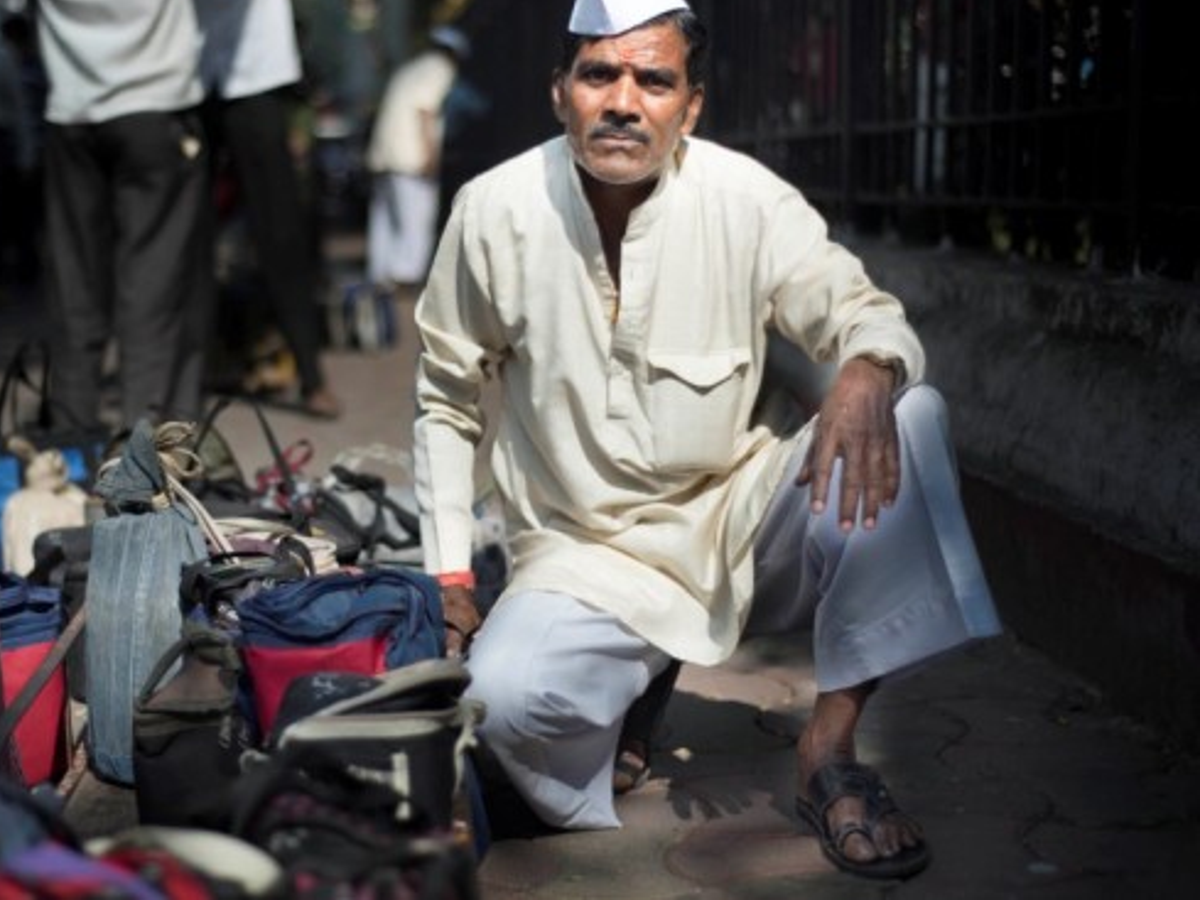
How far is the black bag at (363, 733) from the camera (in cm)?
313.5
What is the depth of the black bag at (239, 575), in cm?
398.6
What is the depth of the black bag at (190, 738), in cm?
356.2
